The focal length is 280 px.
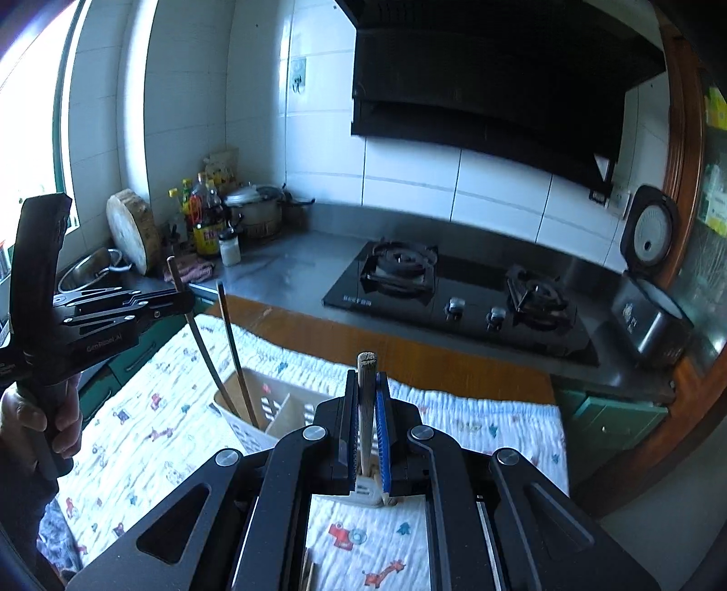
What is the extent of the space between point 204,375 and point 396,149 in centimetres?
87.7

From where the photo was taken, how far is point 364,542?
24.7cm

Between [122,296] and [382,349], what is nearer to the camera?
[122,296]

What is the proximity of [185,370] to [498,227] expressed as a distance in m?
1.010

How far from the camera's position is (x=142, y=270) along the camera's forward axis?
2.350 feet

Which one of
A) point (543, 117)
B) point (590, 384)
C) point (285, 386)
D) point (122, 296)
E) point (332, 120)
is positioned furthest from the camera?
point (332, 120)

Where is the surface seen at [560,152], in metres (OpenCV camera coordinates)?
(0.622, -0.491, 0.610)

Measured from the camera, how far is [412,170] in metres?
0.869

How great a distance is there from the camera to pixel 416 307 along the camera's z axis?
0.687 metres

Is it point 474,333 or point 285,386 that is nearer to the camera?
point 285,386

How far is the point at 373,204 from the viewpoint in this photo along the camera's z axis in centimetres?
98.4

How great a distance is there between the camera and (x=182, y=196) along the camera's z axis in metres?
0.804

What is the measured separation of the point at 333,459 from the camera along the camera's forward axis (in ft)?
0.233

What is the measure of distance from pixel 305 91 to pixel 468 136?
614mm

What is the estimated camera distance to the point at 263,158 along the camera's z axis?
0.993 metres

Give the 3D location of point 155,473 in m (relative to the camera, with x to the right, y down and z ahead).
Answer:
(-0.303, 0.240, 0.271)

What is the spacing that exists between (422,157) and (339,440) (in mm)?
959

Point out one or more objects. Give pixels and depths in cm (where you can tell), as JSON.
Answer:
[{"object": "caddy", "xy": [273, 409]}, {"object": "standing chopstick", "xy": [233, 346], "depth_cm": 27.6}]
